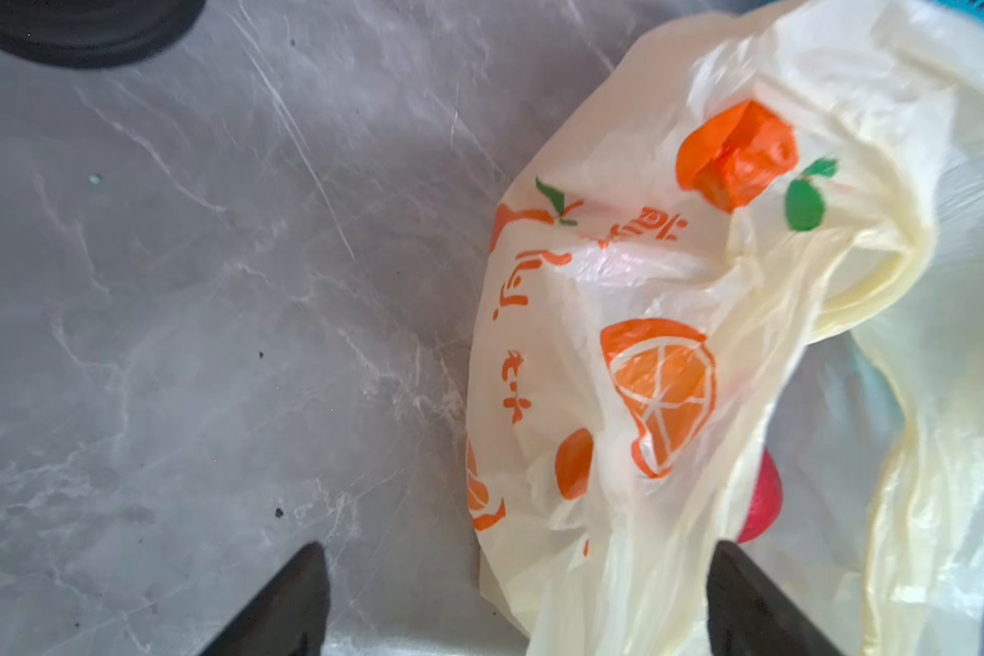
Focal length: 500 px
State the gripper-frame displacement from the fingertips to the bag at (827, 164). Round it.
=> Right by 10 centimeters / up by 5 centimeters / forward by 10 centimeters.
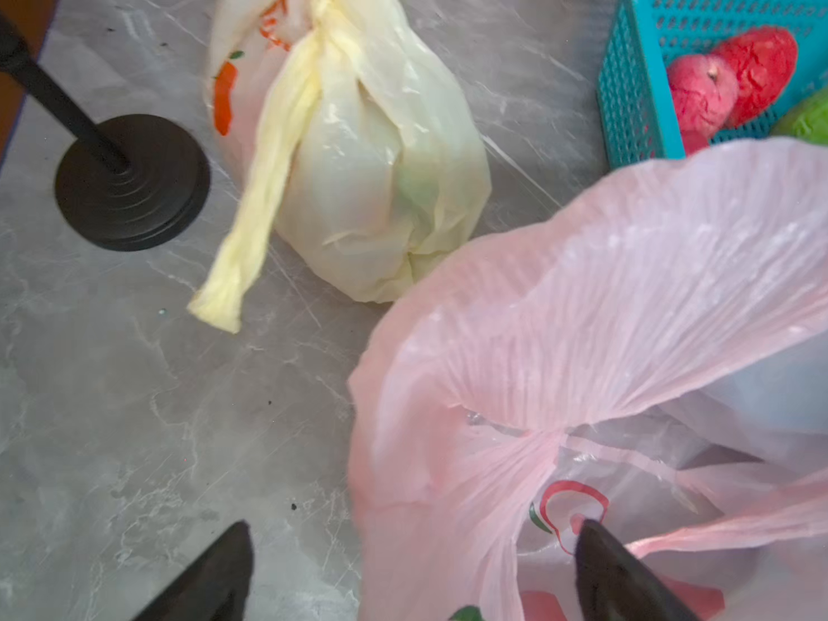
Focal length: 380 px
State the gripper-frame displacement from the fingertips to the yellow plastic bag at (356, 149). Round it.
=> Left by 3 centimeters / up by 8 centimeters / forward by 16 centimeters.
